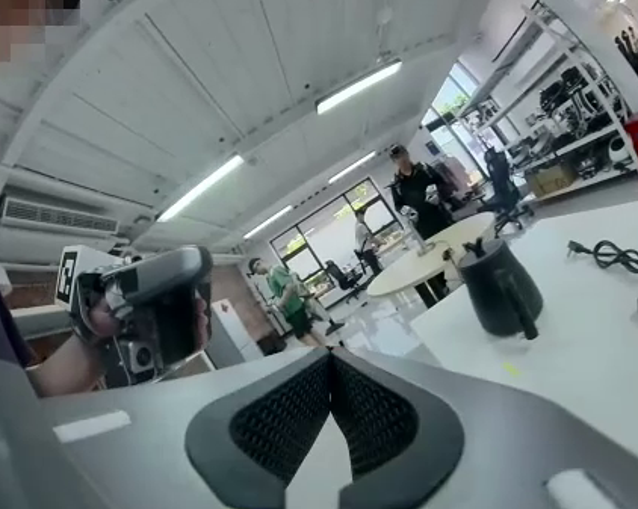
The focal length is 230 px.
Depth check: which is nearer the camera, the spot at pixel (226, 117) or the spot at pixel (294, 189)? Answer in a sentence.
Weighing the spot at pixel (226, 117) against the spot at pixel (294, 189) for camera distance, the nearer is the spot at pixel (226, 117).

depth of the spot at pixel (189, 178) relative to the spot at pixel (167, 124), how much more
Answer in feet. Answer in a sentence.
The additional distance from the camera to the spot at pixel (189, 178), beyond the spot at pixel (167, 124), is 3 feet.

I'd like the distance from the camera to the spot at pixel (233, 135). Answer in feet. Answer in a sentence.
The spot at pixel (233, 135) appears at a camera distance of 8 feet.

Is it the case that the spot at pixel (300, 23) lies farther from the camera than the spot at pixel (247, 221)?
Nope

